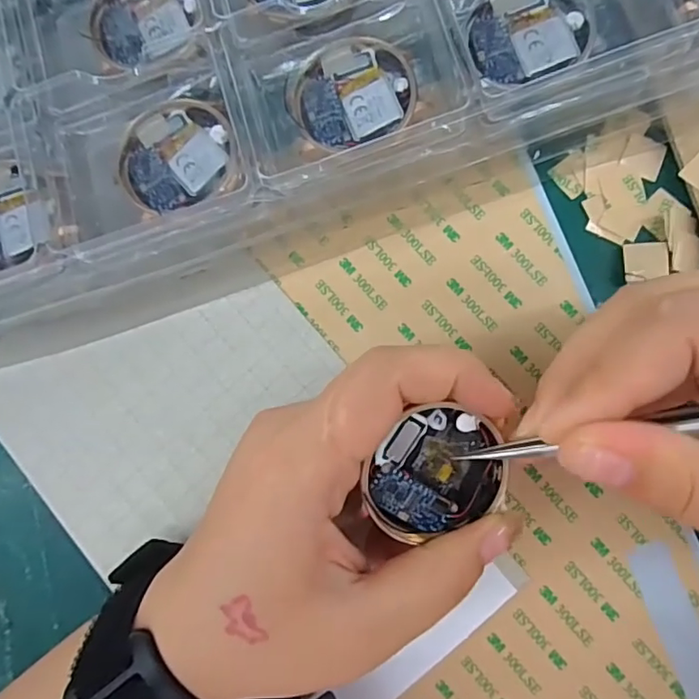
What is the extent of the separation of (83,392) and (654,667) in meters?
0.24

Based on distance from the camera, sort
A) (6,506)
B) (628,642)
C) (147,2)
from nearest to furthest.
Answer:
(628,642) < (147,2) < (6,506)

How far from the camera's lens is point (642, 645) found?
0.19 m

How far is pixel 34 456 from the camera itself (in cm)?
23.7

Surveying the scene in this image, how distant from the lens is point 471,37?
189 millimetres

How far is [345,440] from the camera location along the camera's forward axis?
0.14 meters

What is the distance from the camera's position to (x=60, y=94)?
0.675ft

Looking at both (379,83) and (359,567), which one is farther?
(379,83)

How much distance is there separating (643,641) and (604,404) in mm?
124

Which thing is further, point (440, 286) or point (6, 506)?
point (6, 506)

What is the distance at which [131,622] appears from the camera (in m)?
0.17

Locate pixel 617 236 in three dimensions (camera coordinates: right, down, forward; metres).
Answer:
(0.103, -0.043, 0.202)

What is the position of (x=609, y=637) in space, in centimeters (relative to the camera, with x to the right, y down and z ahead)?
(9.6, 10.5, 19.5)

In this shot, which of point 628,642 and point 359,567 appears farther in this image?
point 628,642

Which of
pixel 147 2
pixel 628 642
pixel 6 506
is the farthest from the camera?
pixel 6 506

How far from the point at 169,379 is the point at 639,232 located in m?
0.19

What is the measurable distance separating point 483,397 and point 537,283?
79mm

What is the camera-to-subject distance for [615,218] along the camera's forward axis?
0.662 feet

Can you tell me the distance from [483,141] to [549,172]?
0.05 meters

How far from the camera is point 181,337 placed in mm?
229

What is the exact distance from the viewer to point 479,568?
0.515ft

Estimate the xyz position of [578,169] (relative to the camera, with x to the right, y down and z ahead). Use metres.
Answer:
(0.089, -0.070, 0.205)

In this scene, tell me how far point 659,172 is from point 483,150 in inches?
3.25
